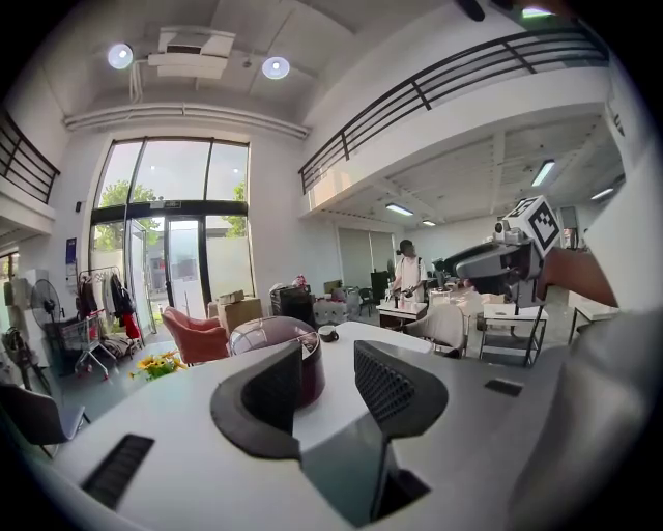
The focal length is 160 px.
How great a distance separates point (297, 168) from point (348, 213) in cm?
192.5

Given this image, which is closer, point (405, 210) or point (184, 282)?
point (184, 282)

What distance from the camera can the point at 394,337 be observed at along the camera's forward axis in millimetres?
740

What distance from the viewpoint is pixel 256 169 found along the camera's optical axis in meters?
3.143

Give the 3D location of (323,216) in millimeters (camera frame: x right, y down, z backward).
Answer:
(-77, -1353, -4184)

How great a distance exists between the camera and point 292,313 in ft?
8.354

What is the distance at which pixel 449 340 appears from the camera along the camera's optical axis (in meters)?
0.812

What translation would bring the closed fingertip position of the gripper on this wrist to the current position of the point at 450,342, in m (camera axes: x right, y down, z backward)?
(0.791, 0.448, -0.686)

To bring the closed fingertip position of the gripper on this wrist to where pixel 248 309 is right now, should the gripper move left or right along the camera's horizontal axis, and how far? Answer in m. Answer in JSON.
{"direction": "left", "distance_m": 1.089}

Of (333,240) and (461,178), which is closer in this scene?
(461,178)

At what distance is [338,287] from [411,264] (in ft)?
7.606

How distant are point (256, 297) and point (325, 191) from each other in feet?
8.361

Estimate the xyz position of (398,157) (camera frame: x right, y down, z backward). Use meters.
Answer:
(0.927, -1.400, -1.681)

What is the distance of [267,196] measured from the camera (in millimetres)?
3296

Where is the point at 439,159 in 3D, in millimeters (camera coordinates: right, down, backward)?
(1794, -1686, -1876)

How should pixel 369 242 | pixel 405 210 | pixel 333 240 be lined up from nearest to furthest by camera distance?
pixel 405 210 → pixel 333 240 → pixel 369 242

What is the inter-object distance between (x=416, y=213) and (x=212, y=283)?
579.5cm

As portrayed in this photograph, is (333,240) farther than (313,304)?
Yes

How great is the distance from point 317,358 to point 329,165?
11.586 ft

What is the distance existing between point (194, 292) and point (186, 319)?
1.213 metres

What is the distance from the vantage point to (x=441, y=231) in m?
5.132

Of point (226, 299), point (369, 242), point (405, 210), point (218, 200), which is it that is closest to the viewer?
point (226, 299)

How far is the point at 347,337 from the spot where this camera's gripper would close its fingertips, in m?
0.808

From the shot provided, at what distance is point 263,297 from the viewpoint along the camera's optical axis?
10.310 ft

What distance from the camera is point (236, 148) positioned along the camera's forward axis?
3.082 m

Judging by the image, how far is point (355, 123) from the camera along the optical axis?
2.382 m

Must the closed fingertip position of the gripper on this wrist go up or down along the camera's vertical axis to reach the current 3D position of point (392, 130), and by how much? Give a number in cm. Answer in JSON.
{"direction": "up", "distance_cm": 215.7}
